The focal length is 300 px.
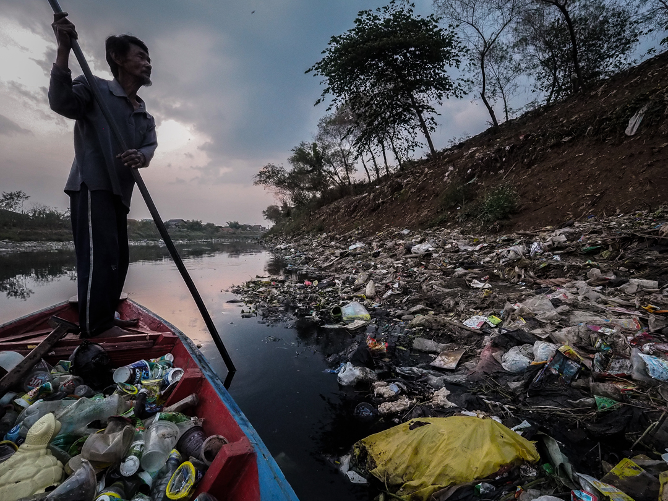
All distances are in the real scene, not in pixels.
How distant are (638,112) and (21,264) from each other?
1793cm

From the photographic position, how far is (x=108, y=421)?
46.8 inches

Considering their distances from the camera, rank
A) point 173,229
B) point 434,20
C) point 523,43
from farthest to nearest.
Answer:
point 173,229
point 523,43
point 434,20

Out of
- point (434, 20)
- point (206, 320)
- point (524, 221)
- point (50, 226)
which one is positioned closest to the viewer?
point (206, 320)

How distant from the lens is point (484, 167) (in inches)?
360

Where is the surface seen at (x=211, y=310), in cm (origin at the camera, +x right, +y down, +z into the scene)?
(-189, 94, 467)

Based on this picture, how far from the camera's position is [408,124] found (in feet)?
42.7

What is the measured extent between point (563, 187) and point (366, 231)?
6.08 metres

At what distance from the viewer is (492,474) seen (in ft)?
4.03

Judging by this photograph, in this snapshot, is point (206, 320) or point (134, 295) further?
point (134, 295)

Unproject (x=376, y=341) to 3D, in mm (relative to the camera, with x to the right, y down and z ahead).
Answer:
(438, 936, 3111)

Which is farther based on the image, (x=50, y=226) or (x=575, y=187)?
(x=50, y=226)

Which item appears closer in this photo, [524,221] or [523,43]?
[524,221]

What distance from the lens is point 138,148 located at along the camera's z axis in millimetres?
2332

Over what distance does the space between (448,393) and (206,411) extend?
1569mm

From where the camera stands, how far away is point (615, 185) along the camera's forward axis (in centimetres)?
565

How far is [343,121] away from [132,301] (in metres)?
19.5

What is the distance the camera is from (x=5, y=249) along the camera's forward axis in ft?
55.1

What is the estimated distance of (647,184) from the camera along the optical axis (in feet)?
17.0

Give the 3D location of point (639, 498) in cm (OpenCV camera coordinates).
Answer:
(114, 92, 112)

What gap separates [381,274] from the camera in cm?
539

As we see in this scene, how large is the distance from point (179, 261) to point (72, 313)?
1472 millimetres

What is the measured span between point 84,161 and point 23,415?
1.53 meters
